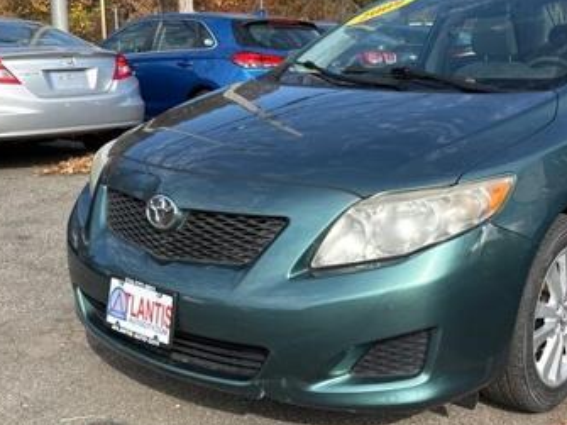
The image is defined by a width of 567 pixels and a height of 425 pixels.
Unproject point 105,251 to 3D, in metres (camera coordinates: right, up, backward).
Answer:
(-0.61, -0.13, -3.01)

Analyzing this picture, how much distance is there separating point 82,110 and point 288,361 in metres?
5.70

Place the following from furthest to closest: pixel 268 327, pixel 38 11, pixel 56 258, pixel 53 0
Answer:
1. pixel 38 11
2. pixel 53 0
3. pixel 56 258
4. pixel 268 327

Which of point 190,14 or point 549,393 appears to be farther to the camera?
point 190,14

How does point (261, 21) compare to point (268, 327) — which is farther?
point (261, 21)

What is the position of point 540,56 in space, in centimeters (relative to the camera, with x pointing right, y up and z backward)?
(105, 64, -336)

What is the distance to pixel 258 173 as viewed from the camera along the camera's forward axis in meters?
2.72

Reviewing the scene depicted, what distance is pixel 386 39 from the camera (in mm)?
3964

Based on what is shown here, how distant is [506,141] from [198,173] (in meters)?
1.02

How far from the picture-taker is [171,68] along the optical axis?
8744 mm

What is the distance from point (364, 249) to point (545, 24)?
5.41 feet

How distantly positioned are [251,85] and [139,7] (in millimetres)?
45659

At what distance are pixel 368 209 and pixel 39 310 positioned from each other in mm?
2266

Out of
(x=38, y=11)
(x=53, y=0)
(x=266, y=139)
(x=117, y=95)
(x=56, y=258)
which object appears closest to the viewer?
(x=266, y=139)

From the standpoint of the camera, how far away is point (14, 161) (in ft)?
28.3

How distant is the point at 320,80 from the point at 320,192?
1312 mm

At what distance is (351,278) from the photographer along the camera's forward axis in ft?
8.00

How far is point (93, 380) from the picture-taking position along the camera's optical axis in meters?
3.39

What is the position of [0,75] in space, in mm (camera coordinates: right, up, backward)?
(-2357, 1156, -7411)

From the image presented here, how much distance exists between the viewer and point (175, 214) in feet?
9.00

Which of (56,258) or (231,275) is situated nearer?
(231,275)

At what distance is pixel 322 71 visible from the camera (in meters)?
3.89

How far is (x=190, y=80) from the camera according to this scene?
8.54 metres
